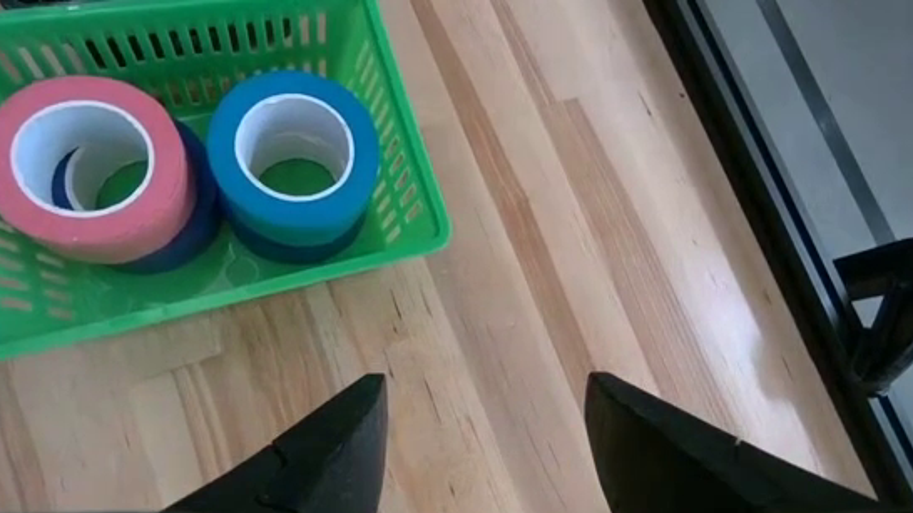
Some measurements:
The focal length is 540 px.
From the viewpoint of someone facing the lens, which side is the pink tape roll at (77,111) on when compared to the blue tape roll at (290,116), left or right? right
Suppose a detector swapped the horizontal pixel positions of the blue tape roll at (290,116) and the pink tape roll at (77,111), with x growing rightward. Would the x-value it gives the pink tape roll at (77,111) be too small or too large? too large
